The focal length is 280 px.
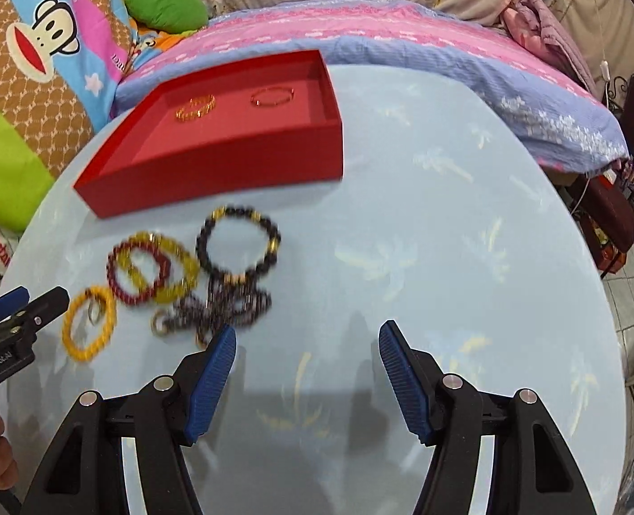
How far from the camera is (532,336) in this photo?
12.7 cm

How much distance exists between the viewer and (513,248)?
16.1cm

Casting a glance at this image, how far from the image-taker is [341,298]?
0.155 metres

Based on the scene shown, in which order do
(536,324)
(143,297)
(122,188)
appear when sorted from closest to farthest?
(536,324) → (143,297) → (122,188)

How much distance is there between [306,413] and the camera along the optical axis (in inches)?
4.77

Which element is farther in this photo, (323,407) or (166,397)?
(323,407)

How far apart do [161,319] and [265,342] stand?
72 mm

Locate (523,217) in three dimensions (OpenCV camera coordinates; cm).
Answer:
(16.5, -3.2, 17.5)

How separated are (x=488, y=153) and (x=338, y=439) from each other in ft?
0.884

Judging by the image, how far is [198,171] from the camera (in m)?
0.185

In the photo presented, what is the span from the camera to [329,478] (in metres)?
0.101

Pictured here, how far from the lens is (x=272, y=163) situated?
0.186 meters

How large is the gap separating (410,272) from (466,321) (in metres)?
0.045

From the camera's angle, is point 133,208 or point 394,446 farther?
point 133,208

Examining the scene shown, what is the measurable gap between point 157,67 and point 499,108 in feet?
2.334

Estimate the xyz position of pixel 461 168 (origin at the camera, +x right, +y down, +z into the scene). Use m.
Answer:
(0.125, -0.076, 0.208)

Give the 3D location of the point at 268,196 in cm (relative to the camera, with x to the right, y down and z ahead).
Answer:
(-3.7, -4.6, 20.4)

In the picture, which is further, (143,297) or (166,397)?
(143,297)

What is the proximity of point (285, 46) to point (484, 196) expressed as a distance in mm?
419

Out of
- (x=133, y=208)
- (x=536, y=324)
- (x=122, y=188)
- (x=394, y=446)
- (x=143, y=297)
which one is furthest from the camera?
(x=133, y=208)

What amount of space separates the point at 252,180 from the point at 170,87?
28.3cm

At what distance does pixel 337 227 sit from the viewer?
0.599ft

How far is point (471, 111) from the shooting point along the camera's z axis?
27.3cm
